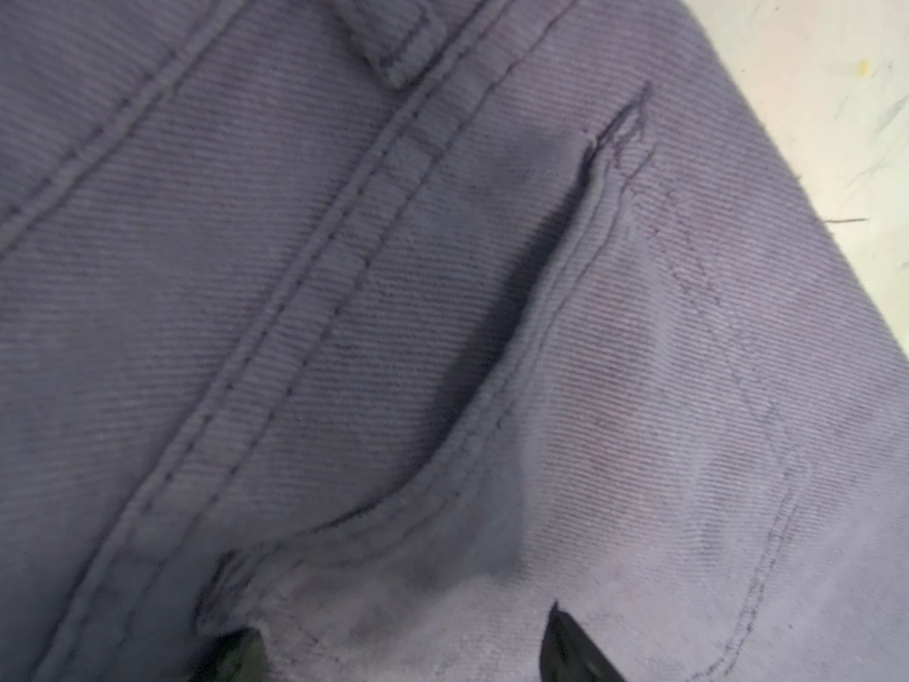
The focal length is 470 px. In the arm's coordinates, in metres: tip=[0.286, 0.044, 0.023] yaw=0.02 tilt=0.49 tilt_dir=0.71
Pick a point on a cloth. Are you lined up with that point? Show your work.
Cloth: at (302, 290)
Spot straight below the gripper: (403, 600)
Offset right in the image ≈ -0.019 m
Offset up in the image ≈ 0.059 m
Image right, in the arm's axes = (cos(yaw), sin(yaw)) = (cos(0.02), sin(0.02)) = (1.000, 0.020)
Image up, in the arm's axes = (-sin(yaw), cos(yaw)) = (-0.020, 1.000)
Move = offset right × image right + offset up × image up = -0.019 × (1.000, 0.020) + 0.059 × (-0.020, 1.000) = (-0.020, 0.059) m
Goal = tip + move = (0.286, 0.044) + (-0.020, 0.059) = (0.266, 0.103) m
Length of the move = √((-0.020)² + 0.059²) = 0.062 m
Lined up (within 0.02 m)? 0.062 ≥ 0.02, so no
